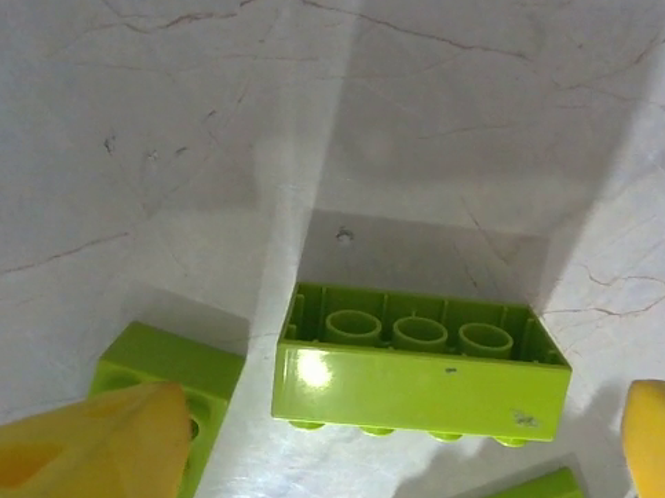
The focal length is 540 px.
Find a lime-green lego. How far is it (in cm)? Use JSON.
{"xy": [420, 363], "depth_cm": 11.5}
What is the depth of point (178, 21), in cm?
12.3
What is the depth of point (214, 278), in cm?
13.9
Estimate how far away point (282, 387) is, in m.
0.12
